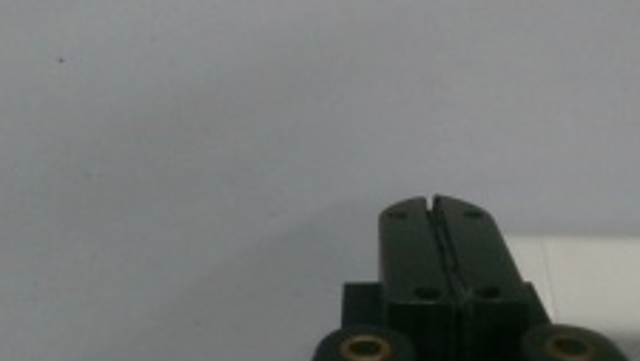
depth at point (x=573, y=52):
16.2 cm.
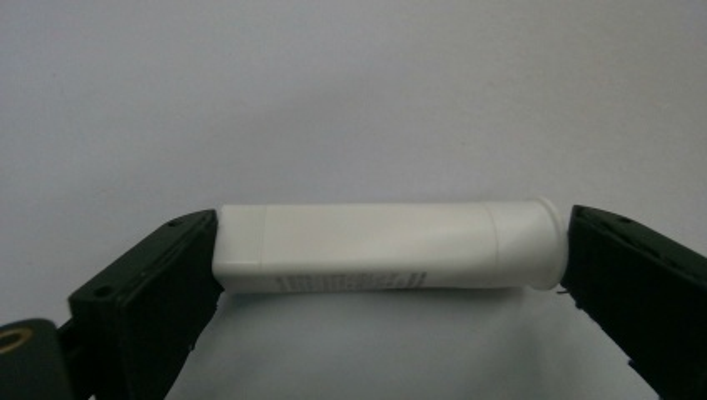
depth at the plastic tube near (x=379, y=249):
8.1 cm.
